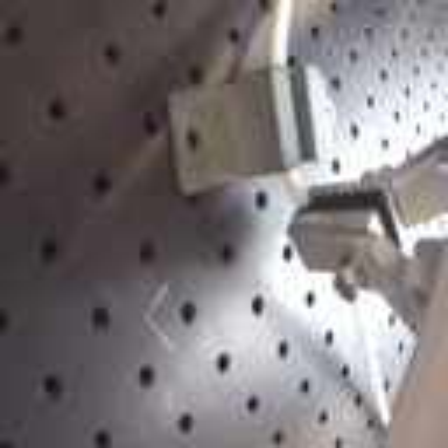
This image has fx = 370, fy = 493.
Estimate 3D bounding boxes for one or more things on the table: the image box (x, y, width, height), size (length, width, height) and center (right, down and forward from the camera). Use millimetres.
gray metal bracket: [168, 66, 161, 130]; [58, 29, 29]; [12, -28, 139] mm

